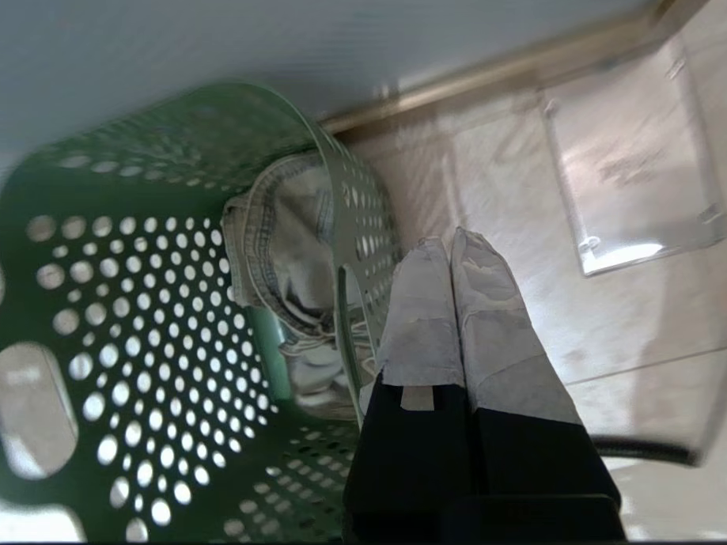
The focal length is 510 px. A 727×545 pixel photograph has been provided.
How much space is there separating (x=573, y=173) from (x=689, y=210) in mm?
144

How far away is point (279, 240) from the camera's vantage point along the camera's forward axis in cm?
63.7

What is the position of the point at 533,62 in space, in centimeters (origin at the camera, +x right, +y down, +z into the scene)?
(19.9, -24.6, 58.0)

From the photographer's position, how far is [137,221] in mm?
563

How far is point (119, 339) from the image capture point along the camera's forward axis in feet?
1.73

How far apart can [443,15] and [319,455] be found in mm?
505

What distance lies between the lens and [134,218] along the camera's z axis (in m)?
0.56

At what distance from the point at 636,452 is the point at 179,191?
2.088 ft

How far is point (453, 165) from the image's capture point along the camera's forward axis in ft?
2.14

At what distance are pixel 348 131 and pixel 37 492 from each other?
499mm

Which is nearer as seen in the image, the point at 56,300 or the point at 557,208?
the point at 56,300

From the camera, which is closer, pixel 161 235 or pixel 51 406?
pixel 161 235

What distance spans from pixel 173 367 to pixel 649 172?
59.9cm

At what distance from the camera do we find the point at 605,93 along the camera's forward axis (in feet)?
1.95

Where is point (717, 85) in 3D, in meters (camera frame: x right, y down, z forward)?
(0.412, -0.219, 0.557)

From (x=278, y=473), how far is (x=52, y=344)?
0.28m

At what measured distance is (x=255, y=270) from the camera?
0.63 meters

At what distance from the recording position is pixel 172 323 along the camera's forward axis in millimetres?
592

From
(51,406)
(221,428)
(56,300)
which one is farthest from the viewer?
(51,406)

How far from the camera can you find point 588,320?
62.9cm

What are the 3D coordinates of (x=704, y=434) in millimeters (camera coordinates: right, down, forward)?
(427, 204, 602)

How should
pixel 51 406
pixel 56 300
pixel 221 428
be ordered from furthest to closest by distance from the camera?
1. pixel 51 406
2. pixel 221 428
3. pixel 56 300

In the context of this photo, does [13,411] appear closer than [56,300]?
No
